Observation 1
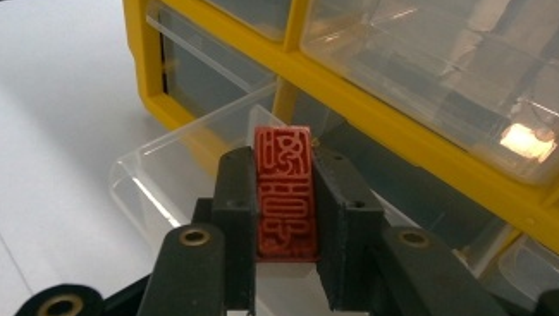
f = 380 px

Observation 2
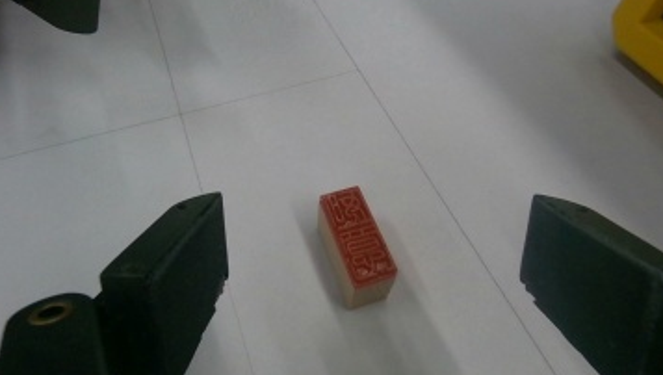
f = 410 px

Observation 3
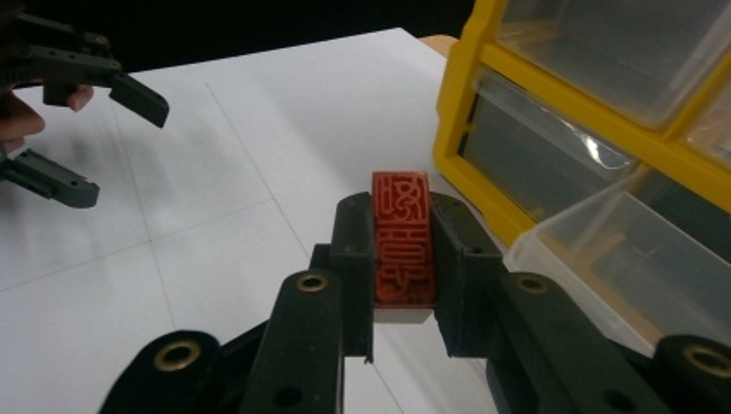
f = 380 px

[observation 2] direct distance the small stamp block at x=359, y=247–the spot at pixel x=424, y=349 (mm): 43
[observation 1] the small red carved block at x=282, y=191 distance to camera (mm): 96
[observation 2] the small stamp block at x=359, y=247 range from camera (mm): 130
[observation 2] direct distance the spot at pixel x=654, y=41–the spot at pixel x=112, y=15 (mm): 287
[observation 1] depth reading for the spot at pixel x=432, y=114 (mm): 151
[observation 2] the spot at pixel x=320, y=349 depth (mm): 135
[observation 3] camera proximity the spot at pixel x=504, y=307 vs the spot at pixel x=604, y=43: spot at pixel x=504, y=307
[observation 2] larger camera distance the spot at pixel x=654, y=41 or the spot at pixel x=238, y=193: spot at pixel x=654, y=41
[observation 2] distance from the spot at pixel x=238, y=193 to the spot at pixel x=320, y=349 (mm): 71
